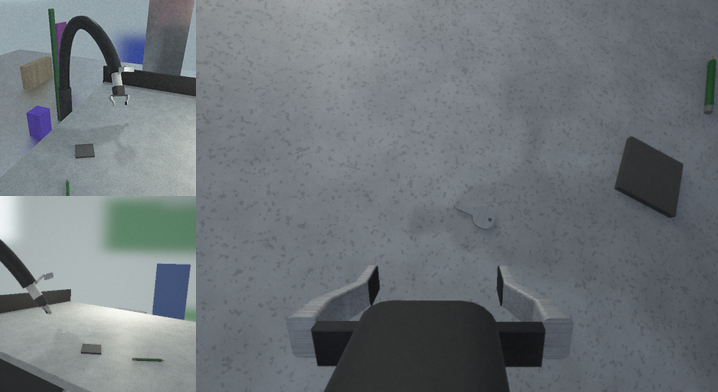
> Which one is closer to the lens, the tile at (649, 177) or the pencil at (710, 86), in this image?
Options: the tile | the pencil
the tile
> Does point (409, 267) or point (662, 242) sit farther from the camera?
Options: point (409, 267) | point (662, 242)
point (662, 242)
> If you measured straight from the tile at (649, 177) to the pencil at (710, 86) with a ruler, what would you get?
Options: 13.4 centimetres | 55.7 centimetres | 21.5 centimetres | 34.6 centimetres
21.5 centimetres
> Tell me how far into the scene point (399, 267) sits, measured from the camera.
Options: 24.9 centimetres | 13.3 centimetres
24.9 centimetres
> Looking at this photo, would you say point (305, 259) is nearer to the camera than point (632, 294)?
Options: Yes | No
Yes
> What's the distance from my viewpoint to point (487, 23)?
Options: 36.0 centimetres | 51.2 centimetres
36.0 centimetres
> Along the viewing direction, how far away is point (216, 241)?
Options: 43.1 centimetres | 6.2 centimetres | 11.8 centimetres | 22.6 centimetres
22.6 centimetres
